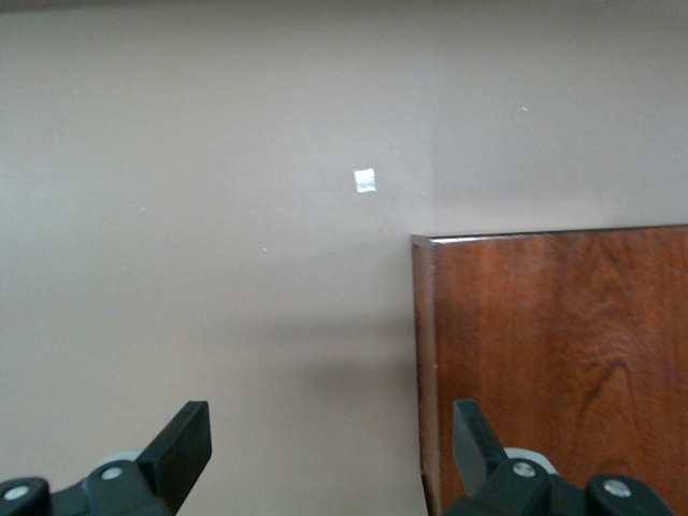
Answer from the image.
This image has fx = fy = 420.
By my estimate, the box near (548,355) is 35.4 cm from the camera.
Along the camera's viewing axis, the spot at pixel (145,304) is 58.9 cm out.
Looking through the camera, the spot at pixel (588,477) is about 36.1 cm away.
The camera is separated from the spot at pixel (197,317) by 58.6 cm.
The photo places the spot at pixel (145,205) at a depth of 57.8 cm.
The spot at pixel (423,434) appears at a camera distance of 52.9 cm.
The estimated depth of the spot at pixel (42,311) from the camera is 59.9 cm.
